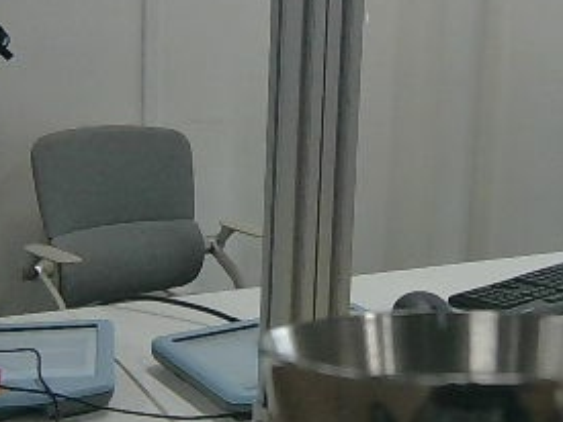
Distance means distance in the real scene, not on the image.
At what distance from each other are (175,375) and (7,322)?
23.7 cm

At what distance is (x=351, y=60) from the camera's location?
677mm

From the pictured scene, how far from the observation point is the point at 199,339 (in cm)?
116.3

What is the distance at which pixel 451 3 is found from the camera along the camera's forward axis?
2.731 meters

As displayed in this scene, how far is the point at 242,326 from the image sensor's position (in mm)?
1203

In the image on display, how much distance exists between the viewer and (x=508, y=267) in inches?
64.42

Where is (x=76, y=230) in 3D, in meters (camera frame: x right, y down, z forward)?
(-0.492, 0.046, 2.368)

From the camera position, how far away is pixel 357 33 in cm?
67.5

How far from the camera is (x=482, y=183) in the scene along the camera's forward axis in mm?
2809

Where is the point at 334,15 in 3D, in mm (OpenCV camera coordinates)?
(37, -137, 664)

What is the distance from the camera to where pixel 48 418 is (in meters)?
0.998

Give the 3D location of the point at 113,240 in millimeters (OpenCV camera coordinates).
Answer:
(-406, 71, 2373)

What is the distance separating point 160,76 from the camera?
8.709 ft
